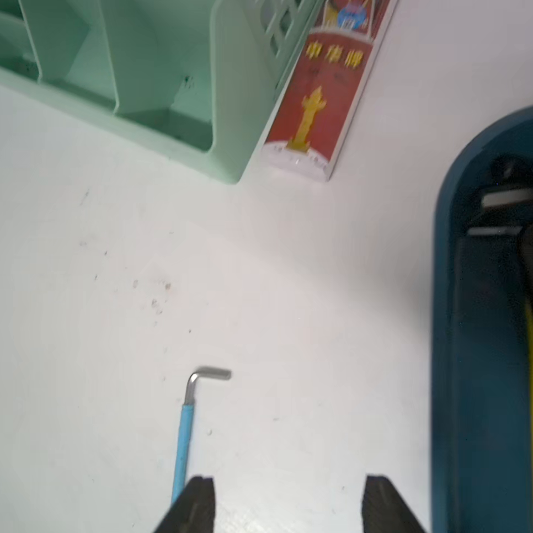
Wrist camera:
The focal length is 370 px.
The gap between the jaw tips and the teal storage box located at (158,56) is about 28.8 centimeters.
